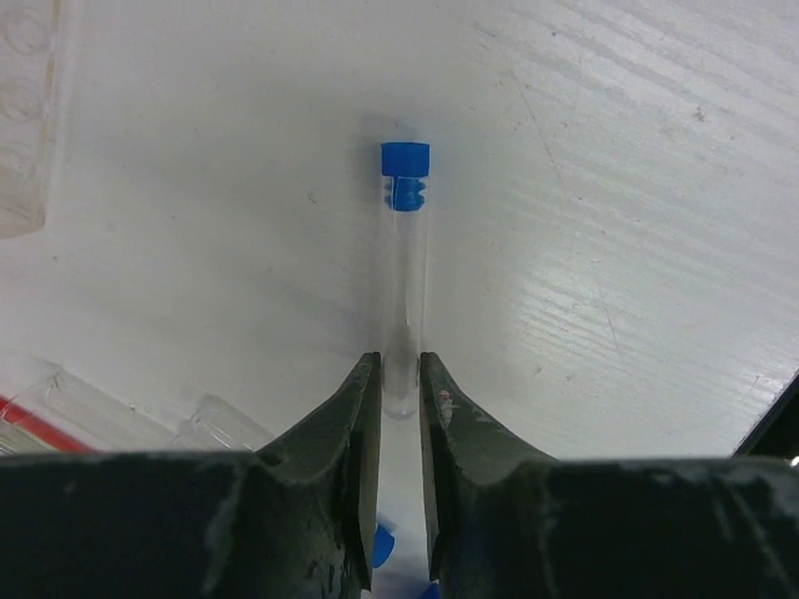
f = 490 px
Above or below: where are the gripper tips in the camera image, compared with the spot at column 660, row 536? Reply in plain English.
The gripper tips appear above the spot at column 660, row 536 in the camera image.
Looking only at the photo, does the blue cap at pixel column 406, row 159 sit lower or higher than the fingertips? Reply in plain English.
In the photo, the blue cap at pixel column 406, row 159 appears higher than the fingertips.
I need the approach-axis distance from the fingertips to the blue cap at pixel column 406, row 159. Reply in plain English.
Around 27 millimetres forward.
